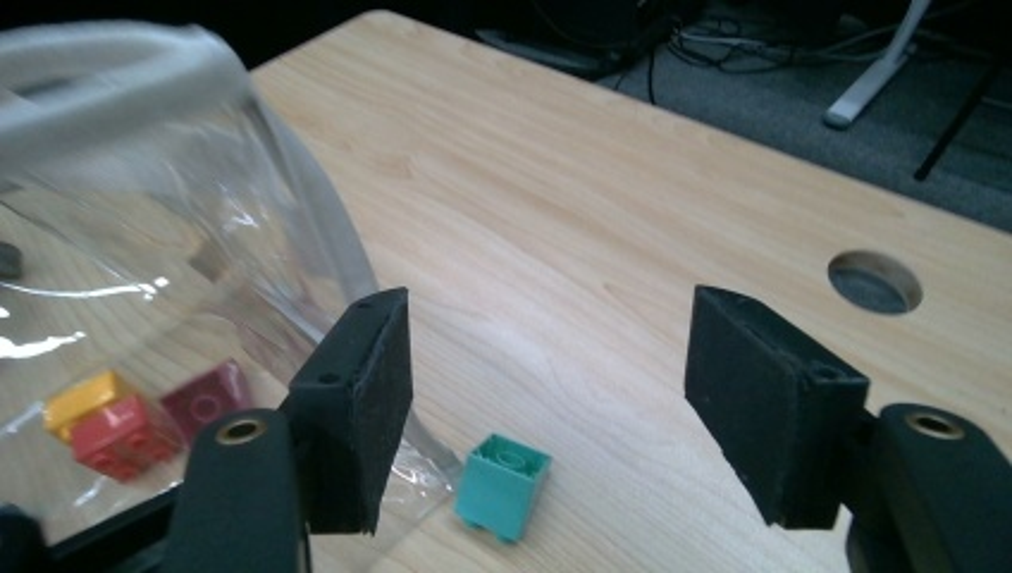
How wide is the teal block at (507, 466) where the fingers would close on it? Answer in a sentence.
The span of the teal block at (507, 466) from edge to edge is 3.1 centimeters.
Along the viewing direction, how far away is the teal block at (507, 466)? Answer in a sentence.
The picture puts the teal block at (507, 466) at a depth of 23.0 centimeters.
